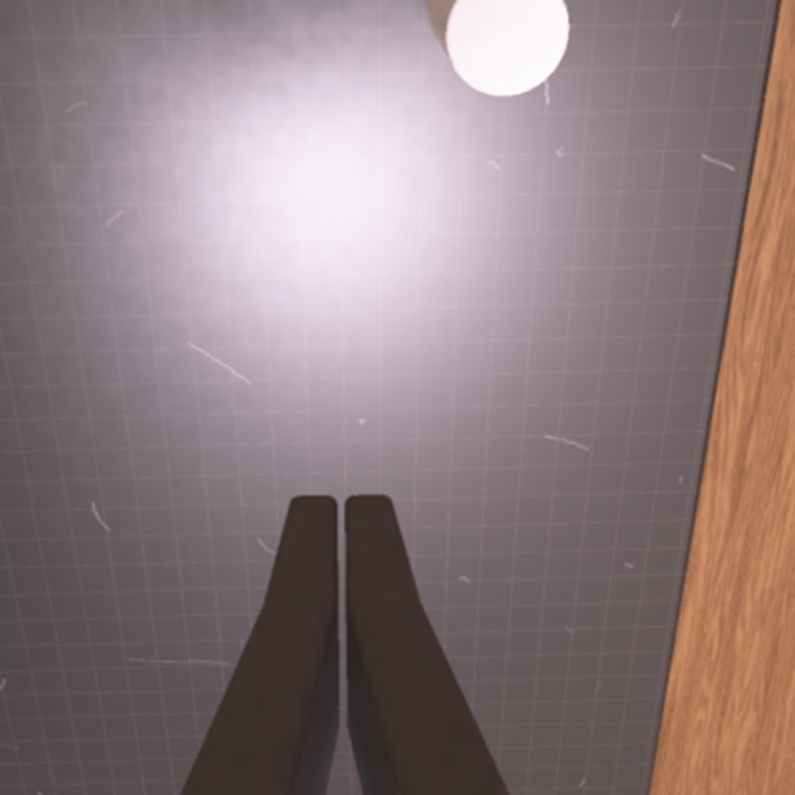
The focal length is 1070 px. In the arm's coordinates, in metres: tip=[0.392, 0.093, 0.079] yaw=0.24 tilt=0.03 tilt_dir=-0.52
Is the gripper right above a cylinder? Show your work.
Cylinder: pixel (501, 40)
Spot straight below the gripper: (325, 203)
Offset right in the picture ≈ 0.033 m
Offset up in the picture ≈ 0.041 m
Picture right, in the arm's axes = (cos(yaw), sin(yaw)) = (cos(0.24), sin(0.24)) = (0.971, 0.238)
Picture up, in the arm's axes = (-sin(yaw), cos(yaw)) = (-0.238, 0.971)
Move = offset right × picture right + offset up × picture up = 0.033 × (0.971, 0.238) + 0.041 × (-0.238, 0.971) = (0.022, 0.048) m
New position = tip + move = (0.392, 0.093) + (0.022, 0.048) = (0.414, 0.141) m
Length of the move = √(0.022² + 0.048²) = 0.053 m
Lined up (within 0.02 m)? 0.053 ≥ 0.02, so no
